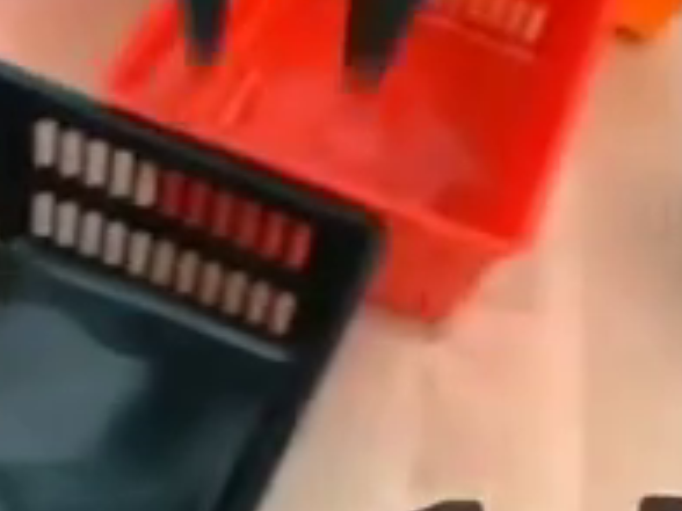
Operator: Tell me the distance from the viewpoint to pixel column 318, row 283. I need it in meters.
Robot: 0.314 meters
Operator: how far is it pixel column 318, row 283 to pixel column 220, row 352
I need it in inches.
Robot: 1.6 inches
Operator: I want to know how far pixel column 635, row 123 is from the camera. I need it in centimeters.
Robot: 44.0 centimeters
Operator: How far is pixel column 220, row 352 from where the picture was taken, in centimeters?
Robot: 33.2 centimeters
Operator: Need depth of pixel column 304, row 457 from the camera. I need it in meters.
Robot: 0.313 meters
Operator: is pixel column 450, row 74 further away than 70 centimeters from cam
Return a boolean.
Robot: false
